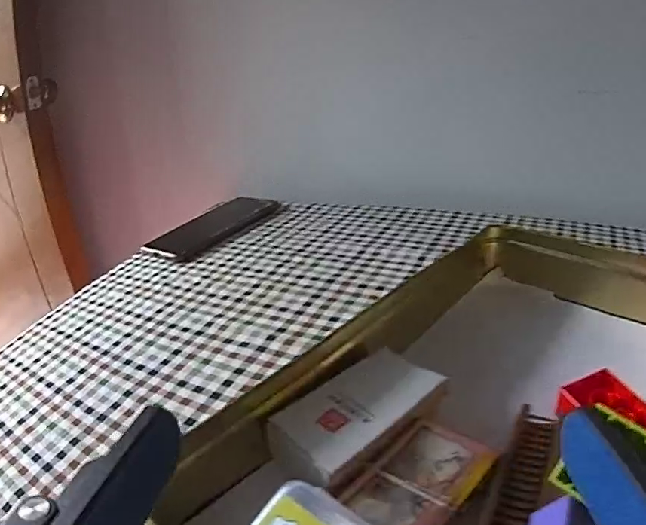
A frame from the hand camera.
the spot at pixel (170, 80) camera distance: 59.4 centimeters
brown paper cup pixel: not in view
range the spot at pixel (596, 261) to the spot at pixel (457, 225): 19.3 centimeters
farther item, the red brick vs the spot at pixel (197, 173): the spot at pixel (197, 173)
